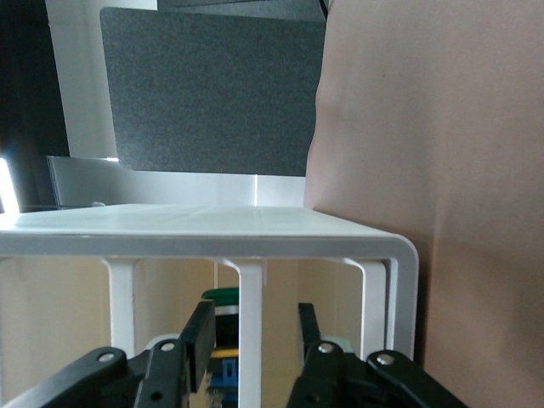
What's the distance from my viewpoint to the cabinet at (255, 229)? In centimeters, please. Depth: 17.6 cm.
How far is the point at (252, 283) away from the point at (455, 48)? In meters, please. Best guess: 0.151 m.
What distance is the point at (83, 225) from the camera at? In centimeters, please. It's roughly 18.4 cm from the lens.
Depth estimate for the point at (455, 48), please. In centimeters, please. Around 15.7 cm.
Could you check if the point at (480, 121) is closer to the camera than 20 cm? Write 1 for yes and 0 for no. 1
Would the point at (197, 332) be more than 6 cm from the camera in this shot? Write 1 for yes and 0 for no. 1
